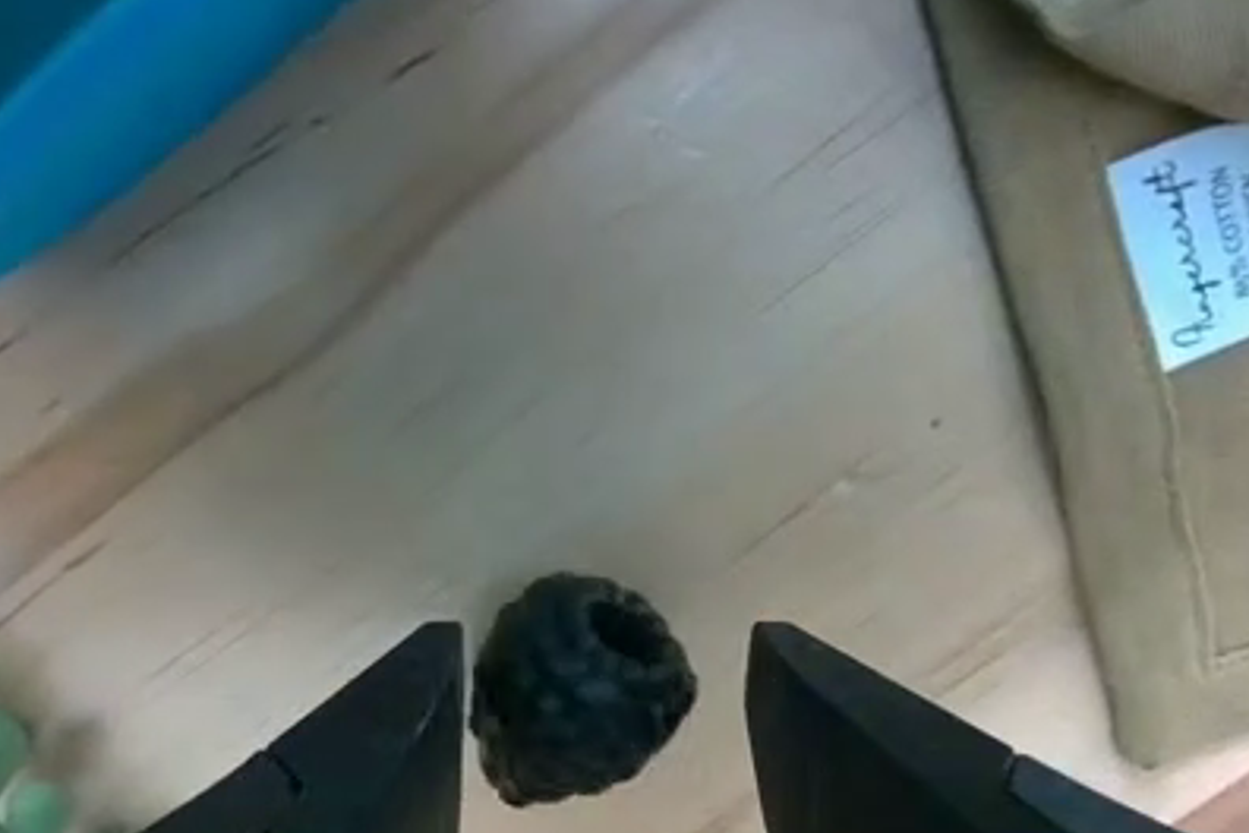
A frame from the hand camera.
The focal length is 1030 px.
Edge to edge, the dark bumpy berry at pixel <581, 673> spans 1.0 in.
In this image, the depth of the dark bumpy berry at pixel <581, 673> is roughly 4.2 in.
